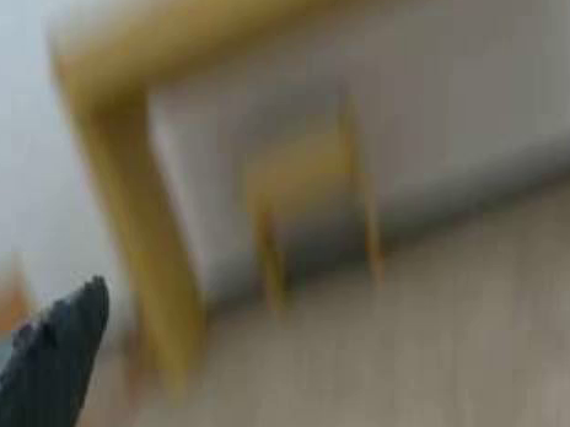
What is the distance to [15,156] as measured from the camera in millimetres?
1900

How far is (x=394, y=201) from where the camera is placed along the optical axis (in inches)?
68.91

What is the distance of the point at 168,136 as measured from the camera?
178.3 centimetres

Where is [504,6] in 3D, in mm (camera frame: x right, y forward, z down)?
(568, 1568, -398)

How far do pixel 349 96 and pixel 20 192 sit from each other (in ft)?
3.491

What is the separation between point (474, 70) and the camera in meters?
1.621

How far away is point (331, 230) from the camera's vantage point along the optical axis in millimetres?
1817

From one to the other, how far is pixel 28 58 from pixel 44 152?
0.213 m

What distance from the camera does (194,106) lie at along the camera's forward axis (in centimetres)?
174.8

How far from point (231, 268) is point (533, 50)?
979mm

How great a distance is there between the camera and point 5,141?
1891mm

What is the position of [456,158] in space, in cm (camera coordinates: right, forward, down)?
(48.6, 169.3, -11.4)

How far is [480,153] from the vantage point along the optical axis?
1683mm

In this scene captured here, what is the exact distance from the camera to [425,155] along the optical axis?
1700 mm

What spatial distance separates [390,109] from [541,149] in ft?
1.404

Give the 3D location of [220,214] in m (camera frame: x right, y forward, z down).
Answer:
(-0.193, 1.830, 0.004)
